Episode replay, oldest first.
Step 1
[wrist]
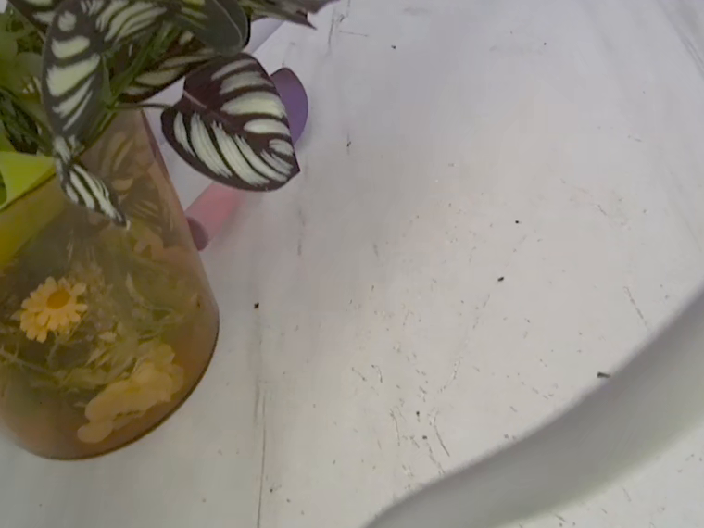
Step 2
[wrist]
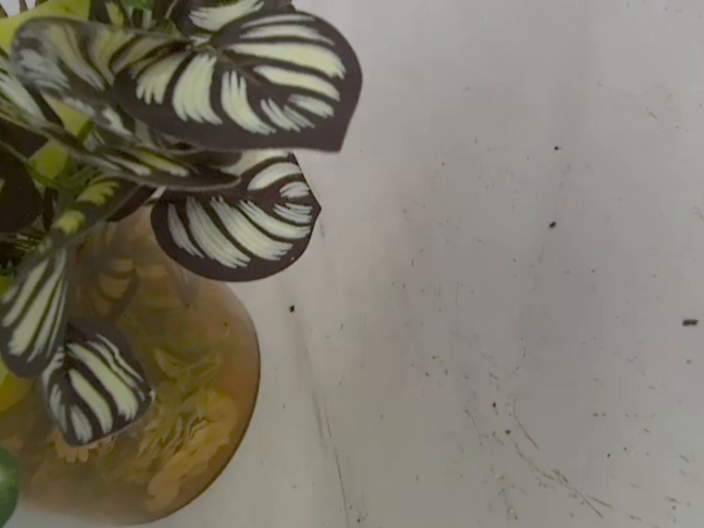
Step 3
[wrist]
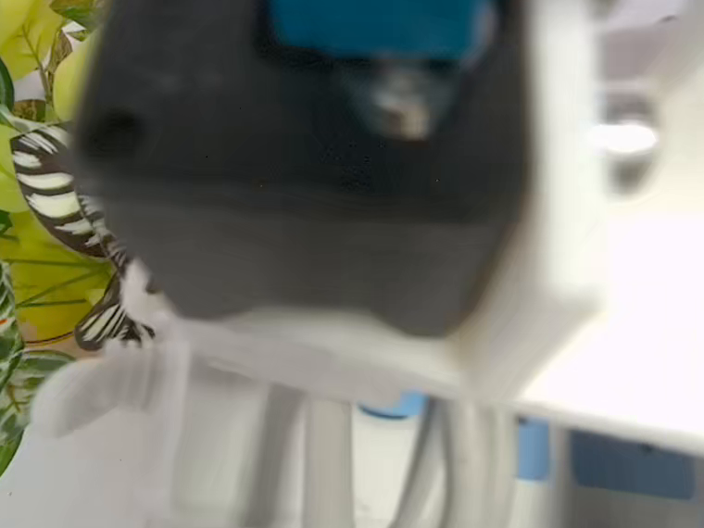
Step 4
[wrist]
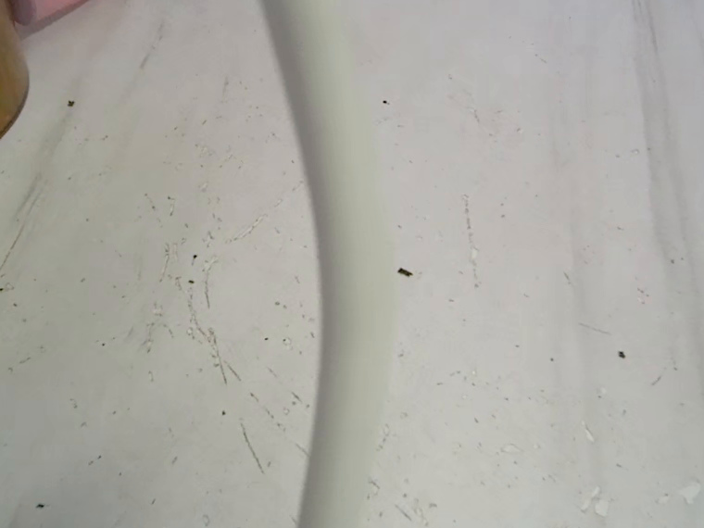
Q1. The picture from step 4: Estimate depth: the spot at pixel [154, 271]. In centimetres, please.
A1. 28.1 cm.

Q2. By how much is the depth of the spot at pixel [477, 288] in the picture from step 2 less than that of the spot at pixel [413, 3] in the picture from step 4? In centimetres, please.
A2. 8.4 cm.

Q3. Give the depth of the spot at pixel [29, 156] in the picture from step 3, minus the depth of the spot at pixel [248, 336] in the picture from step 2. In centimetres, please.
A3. -13.6 cm.

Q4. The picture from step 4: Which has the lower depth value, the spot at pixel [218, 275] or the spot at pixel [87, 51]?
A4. The spot at pixel [218, 275].

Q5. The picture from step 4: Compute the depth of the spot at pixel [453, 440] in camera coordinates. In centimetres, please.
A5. 24.8 cm.

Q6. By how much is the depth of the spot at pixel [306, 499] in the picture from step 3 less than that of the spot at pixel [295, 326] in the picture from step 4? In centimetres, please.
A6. 19.3 cm.

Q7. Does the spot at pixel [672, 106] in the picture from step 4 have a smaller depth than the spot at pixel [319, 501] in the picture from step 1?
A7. No.

